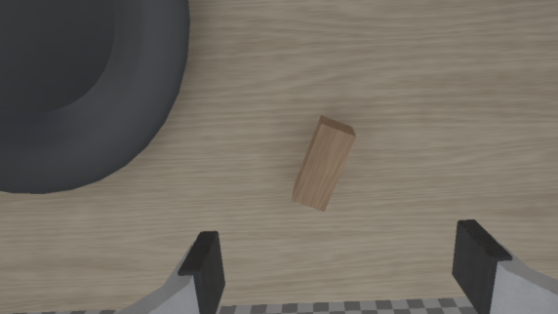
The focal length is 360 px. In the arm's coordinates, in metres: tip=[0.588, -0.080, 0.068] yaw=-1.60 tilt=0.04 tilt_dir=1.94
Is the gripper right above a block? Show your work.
Block: pixel (323, 163)
Where the gripper would land: (330, 176)
Error right in the picture ≈ -0.003 m
Error up in the picture ≈ 0.008 m
Picture right, in the arm's axes = (cos(yaw), sin(yaw)) = (cos(-1.60), sin(-1.60)) = (-0.029, -1.000)
Picture up, in the arm's axes = (-sin(yaw), cos(yaw)) = (1.000, -0.029)
Move = error right · picture right + error up · picture up = -0.003 · (-0.029, -1.000) + 0.008 · (1.000, -0.029) = (0.008, 0.003) m
Goal = tip + move = (0.588, -0.080) + (0.008, 0.003) = (0.596, -0.077) m
Length of the move = √(0.008² + 0.003²) = 0.009 m
Lined up (within 0.02 m)? 0.009 < 0.02, so yes
